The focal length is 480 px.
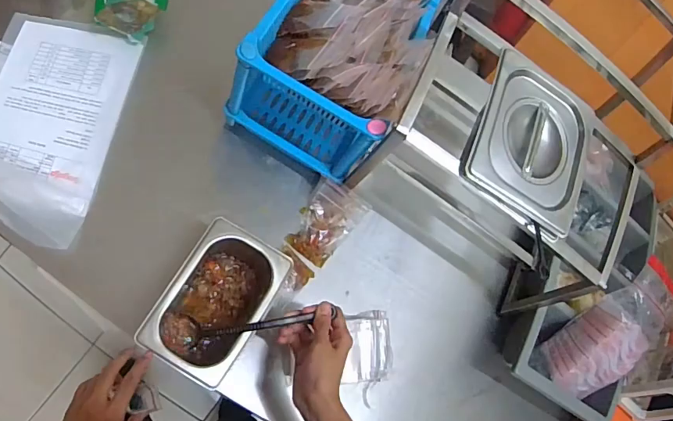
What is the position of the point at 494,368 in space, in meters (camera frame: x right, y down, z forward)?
(0.277, 0.258, 0.736)

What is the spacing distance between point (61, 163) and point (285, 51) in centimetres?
34.6

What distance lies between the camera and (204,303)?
0.58m

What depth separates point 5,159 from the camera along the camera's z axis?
55.3 cm

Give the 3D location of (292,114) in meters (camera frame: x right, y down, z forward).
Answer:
(-0.067, -0.146, 0.725)

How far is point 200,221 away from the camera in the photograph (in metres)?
0.65

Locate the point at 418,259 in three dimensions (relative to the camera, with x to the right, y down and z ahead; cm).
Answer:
(13.2, 7.8, 75.0)

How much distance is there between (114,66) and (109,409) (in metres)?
0.51

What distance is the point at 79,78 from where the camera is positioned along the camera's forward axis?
2.075ft

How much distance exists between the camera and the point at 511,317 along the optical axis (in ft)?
2.53

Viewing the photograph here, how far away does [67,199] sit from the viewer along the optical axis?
562 millimetres

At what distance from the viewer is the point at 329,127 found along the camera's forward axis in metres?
0.74

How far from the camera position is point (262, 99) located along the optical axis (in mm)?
715

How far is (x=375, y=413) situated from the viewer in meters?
0.65
